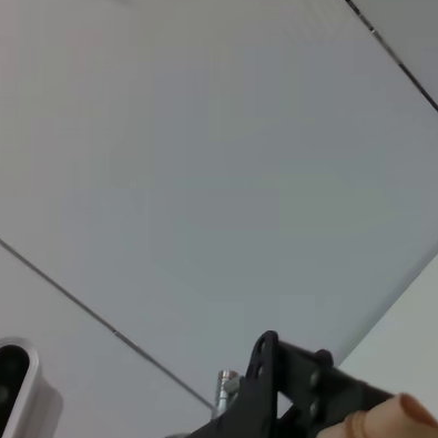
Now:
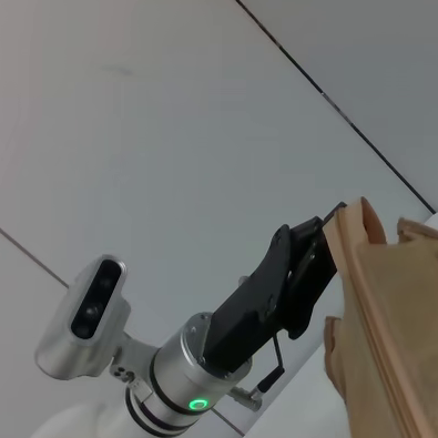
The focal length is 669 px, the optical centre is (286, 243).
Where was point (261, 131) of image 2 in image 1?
[292, 82]
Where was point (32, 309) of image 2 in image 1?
[7, 310]
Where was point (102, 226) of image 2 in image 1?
[92, 206]
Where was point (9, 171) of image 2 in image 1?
out of view
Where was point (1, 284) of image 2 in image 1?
out of view
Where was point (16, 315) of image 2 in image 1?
out of view
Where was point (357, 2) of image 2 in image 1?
out of view
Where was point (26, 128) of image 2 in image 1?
out of view
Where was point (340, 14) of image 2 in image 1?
out of view
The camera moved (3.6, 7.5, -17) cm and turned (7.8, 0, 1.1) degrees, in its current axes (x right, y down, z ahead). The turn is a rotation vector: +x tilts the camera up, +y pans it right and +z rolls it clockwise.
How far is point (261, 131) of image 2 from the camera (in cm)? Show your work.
In image 1: (292, 82)
Lens distortion: small
Corrected for the turn = (292, 82) rotated by (-7.8, 0, -1.1) degrees = (290, 176)
Parallax in y = 176 - 131 = 45 px
Pixels from centre = 176 - 243 = -67 px
Depth = (focal length * move down - pixels from centre * move ahead) / parallax = (669 * 7.5 - (-67) * (-17)) / 45 = (5017.5 - 1139) / 45 = 3878.5 / 45 = 86.2 cm
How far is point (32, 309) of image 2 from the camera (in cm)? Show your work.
In image 1: (7, 310)
Lens distortion: small
Corrected for the turn = (7, 310) rotated by (-7.8, 0, -1.1) degrees = (3, 409)
Parallax in y = 409 - 309 = 100 px
Pixels from centre = 409 - 243 = 166 px
Depth = (focal length * move down - pixels from centre * move ahead) / parallax = (669 * 7.5 - 166 * (-17)) / 100 = (5017.5 - (-2822)) / 100 = 7839.5 / 100 = 78.4 cm
